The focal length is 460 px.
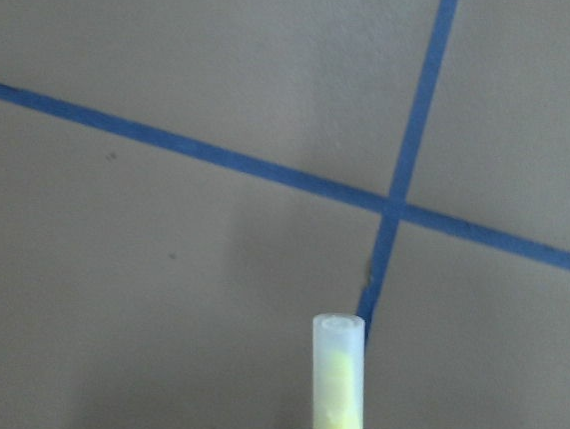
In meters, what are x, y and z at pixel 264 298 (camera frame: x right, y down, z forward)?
(-0.011, 0.046, 0.252)

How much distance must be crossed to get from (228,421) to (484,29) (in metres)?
0.26

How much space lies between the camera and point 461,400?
0.24 m

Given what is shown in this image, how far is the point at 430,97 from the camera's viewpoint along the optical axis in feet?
0.86

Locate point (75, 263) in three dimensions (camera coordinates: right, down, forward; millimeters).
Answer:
(-115, 27, 255)

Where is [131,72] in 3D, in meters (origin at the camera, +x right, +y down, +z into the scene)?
(-0.088, -0.081, 0.266)

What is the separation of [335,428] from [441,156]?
173mm

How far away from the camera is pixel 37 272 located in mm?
255

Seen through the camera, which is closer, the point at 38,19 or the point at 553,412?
the point at 553,412

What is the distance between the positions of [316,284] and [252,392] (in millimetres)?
67

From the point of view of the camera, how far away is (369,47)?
0.870 ft

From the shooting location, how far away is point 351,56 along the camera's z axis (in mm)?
265

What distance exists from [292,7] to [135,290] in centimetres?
18.4

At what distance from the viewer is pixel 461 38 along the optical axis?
0.869 feet

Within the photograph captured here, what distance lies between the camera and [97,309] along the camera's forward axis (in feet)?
0.83

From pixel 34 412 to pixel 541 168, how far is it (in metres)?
0.31

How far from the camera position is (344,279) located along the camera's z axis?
25.3 centimetres

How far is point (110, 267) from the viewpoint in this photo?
0.26 m

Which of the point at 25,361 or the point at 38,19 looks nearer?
the point at 25,361

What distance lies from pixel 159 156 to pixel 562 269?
0.764 ft
